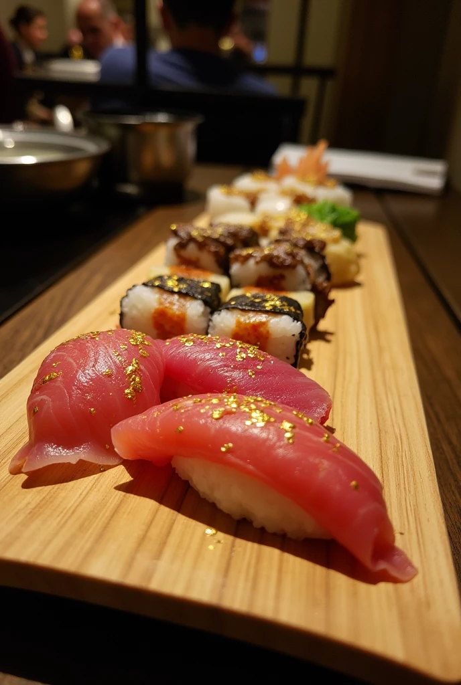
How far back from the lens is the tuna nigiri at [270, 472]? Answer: 13.8 centimeters
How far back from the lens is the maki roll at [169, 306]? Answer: 20.1 centimeters
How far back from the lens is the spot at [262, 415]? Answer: 14.8 centimeters
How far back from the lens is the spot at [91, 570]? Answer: 12.6 centimeters
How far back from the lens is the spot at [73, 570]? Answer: 12.6 centimeters
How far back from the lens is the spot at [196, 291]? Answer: 20.5 centimeters
